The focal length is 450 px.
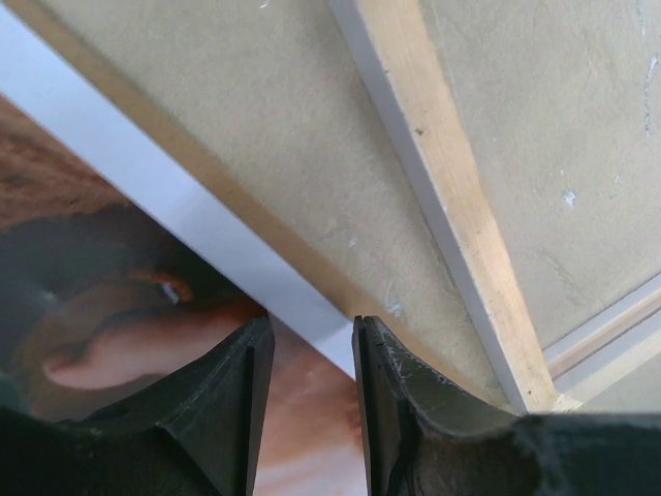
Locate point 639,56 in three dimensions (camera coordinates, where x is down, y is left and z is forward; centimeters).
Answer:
(-7.0, -11.2, 15.8)

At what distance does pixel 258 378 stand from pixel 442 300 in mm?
87

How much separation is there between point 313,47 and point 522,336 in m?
0.127

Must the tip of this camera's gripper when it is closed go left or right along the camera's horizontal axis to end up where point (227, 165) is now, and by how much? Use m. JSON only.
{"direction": "left", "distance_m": 0.025}

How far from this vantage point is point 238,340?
0.380ft

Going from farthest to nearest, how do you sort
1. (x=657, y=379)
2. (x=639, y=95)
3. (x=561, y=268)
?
(x=657, y=379)
(x=561, y=268)
(x=639, y=95)

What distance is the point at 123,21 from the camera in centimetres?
11.2

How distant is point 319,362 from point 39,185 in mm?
106

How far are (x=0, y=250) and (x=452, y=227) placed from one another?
13.0cm

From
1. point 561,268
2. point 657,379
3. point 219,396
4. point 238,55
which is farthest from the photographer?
point 657,379

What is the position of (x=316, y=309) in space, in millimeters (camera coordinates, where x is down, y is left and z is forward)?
(22, 5, 157)

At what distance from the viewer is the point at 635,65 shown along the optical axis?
0.159m

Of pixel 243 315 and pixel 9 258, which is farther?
pixel 243 315

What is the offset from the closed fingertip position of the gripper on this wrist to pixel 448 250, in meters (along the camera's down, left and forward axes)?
(-0.025, -0.047, 0.008)

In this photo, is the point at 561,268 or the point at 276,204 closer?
the point at 276,204

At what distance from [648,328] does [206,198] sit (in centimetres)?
19.8

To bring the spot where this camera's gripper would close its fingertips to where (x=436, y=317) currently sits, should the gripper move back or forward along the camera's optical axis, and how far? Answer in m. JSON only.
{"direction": "forward", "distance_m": 0.030}

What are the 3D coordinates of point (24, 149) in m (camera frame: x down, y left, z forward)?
(-0.025, 0.078, 0.113)

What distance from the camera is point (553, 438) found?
3.1cm

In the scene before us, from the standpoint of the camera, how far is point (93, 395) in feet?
0.480

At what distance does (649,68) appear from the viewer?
0.529ft

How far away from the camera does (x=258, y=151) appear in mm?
134

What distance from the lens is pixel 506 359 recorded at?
17.1 centimetres

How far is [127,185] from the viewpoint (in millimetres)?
124

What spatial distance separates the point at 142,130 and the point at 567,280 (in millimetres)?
176

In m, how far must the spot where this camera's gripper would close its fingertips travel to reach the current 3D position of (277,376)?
0.030

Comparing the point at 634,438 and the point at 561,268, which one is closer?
the point at 634,438
